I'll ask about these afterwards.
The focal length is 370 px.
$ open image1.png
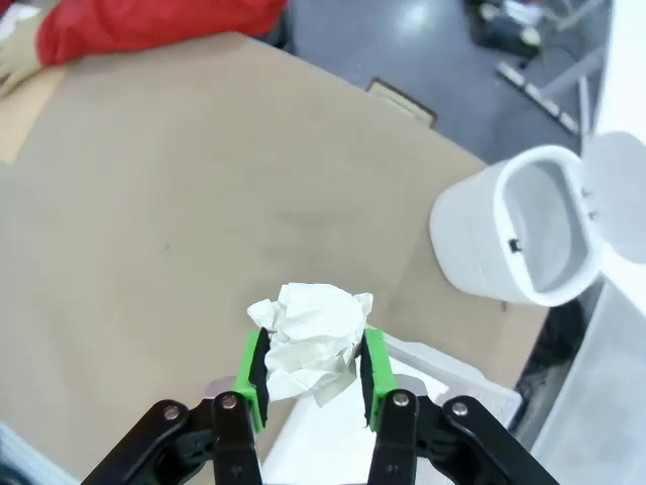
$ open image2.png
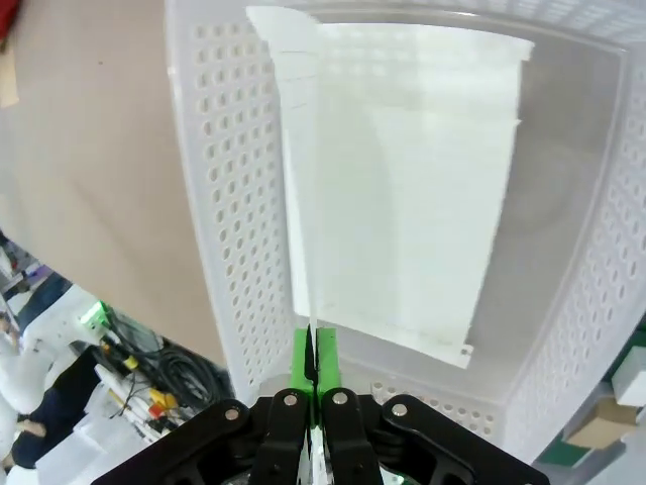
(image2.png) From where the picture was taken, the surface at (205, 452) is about 3.1 inches away.
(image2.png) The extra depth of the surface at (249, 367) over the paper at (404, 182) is 2.5 inches.
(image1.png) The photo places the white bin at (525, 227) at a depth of 15.6 inches.
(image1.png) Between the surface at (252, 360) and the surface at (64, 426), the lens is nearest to the surface at (252, 360).
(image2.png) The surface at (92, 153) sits 12.8 inches from the camera.
